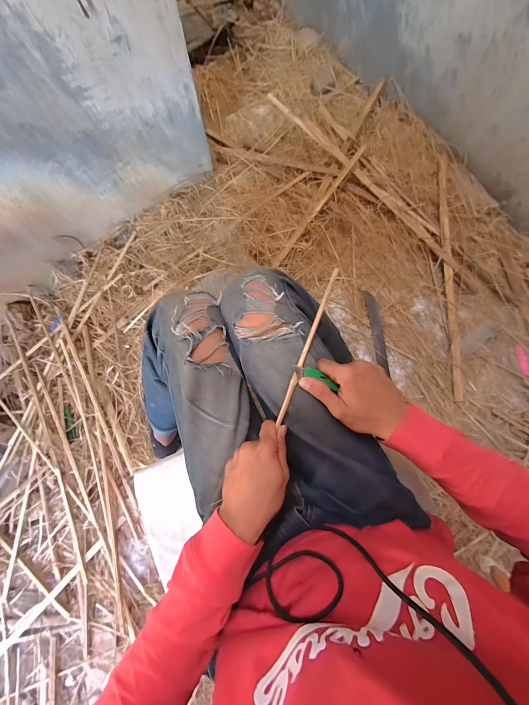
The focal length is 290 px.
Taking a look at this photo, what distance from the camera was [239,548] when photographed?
1.104 ft

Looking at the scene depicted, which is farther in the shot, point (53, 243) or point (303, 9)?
point (303, 9)

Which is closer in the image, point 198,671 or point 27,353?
point 198,671

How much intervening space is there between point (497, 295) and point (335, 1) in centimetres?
116.8

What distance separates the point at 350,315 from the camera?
3.004 ft

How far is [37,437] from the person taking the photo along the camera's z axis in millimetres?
835

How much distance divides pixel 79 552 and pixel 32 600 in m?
0.163

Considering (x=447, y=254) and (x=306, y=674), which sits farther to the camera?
(x=447, y=254)

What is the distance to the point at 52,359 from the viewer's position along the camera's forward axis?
2.869 feet

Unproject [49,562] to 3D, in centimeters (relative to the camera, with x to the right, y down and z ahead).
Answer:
(-56.5, 55.4, 77.1)

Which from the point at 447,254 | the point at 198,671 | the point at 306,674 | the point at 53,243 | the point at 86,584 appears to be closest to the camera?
the point at 306,674

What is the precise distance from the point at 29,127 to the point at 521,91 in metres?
1.212

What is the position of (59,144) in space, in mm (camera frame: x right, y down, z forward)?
(-460, -467, 656)

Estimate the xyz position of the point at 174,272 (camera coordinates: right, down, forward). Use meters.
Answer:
(-0.282, -0.253, 0.921)

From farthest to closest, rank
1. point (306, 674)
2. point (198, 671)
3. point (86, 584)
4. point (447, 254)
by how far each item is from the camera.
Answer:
point (447, 254)
point (86, 584)
point (198, 671)
point (306, 674)

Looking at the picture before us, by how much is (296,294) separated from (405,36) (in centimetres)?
111.4

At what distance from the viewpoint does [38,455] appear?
82.2 centimetres

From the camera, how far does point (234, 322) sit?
0.418 m

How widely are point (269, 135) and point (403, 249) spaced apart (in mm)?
643

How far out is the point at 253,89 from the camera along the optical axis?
113.4 centimetres

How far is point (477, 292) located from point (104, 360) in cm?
116.6

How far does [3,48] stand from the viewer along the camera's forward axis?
0.499 metres

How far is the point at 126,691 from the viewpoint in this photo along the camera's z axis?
11.51 inches
